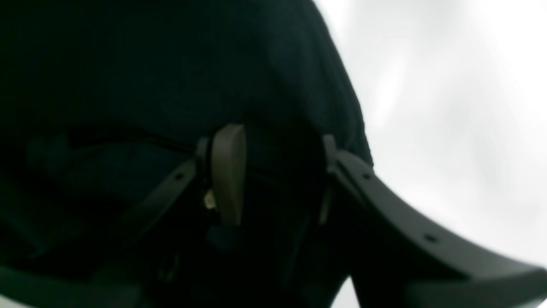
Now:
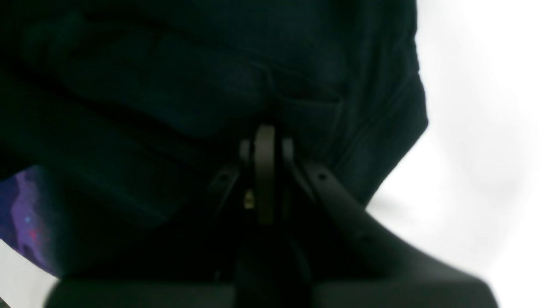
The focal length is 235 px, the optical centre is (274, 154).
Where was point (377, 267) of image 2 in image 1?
on the gripper
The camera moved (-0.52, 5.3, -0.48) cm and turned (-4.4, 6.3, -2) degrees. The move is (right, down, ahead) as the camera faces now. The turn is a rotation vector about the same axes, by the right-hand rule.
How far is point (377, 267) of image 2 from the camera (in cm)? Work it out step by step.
Same point in image 1: it moves with the camera, so can't triangulate
Depth by eye ~ 5.0 cm
